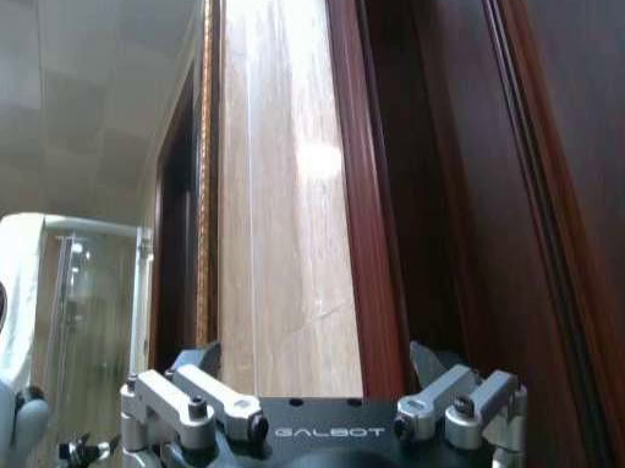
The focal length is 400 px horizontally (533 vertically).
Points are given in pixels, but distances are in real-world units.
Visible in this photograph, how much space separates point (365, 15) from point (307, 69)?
20.4cm

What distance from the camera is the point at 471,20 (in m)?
0.56

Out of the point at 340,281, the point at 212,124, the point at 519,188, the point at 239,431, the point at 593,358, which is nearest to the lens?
the point at 239,431

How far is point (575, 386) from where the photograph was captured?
40.1cm

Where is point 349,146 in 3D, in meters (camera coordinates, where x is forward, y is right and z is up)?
(0.582, 0.053, 0.097)

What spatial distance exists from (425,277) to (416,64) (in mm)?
264

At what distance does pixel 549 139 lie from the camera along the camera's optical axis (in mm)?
450

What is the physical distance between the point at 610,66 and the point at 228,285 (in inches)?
27.43

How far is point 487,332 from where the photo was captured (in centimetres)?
48.4

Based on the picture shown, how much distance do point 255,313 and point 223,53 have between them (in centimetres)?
51.0

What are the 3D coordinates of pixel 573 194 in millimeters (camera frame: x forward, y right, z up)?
(423, 270, 31)

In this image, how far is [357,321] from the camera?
51.6 centimetres

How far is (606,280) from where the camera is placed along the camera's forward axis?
0.39m

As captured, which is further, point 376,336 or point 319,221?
point 319,221

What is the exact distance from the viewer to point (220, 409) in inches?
5.13

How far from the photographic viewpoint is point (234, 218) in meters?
0.93

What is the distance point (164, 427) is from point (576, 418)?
0.41 metres

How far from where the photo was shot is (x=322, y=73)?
0.73 metres

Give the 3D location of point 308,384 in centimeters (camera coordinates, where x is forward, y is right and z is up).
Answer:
(64.2, -0.6, -17.9)

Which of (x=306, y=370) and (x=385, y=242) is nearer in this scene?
(x=385, y=242)

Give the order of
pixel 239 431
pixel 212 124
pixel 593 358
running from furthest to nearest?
pixel 212 124 > pixel 593 358 > pixel 239 431

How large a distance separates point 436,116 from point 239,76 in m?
0.58

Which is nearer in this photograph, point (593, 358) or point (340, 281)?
point (593, 358)
